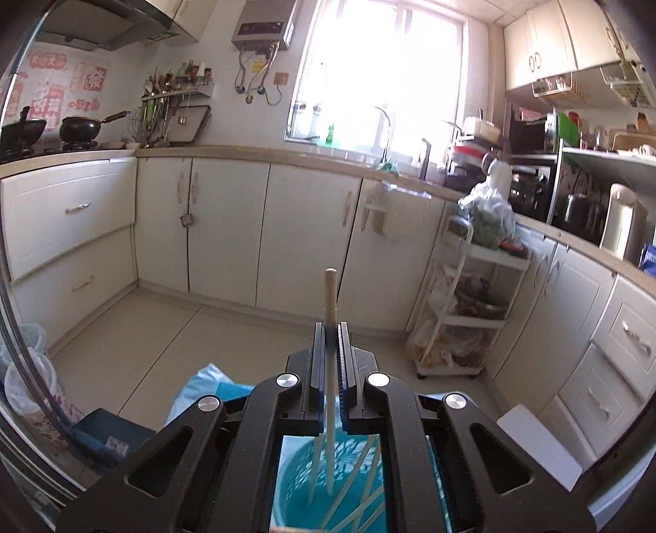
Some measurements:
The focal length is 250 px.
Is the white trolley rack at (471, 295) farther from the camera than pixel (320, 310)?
no
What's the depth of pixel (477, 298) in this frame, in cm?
I'd say 91.5 centimeters.
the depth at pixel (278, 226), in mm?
It's roughly 1057 millimeters from the lens.
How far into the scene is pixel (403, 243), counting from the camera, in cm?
About 105.8 centimeters from the camera.
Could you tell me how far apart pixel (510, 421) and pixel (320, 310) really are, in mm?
About 938 millimeters.
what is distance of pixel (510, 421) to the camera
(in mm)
That's 479 millimeters.
